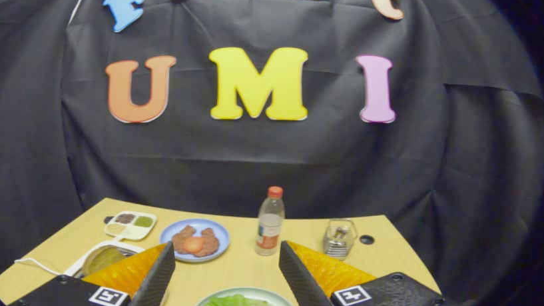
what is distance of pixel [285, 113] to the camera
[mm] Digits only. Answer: 798
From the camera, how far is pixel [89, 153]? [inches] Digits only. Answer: 28.6
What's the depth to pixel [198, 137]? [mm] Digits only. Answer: 791
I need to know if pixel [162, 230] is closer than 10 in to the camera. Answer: Nope.
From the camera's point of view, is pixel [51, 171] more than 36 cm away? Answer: Yep.
